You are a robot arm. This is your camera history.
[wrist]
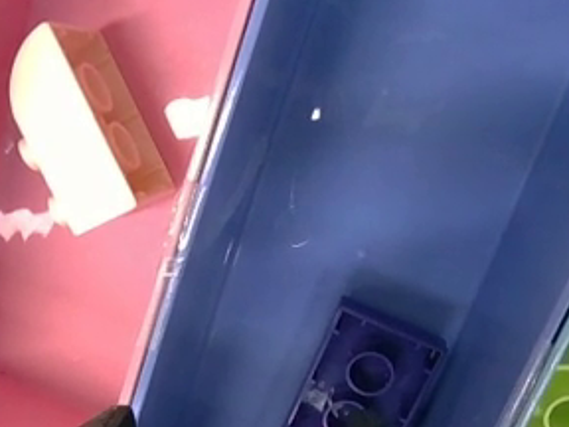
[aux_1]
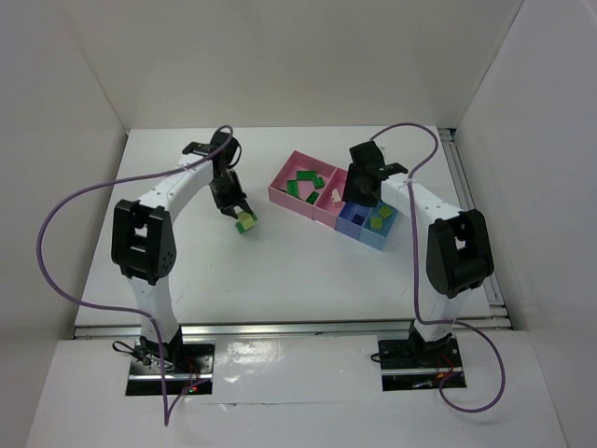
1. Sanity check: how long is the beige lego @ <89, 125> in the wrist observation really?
4.7 cm
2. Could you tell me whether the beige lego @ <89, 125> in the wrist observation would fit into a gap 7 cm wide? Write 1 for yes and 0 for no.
1
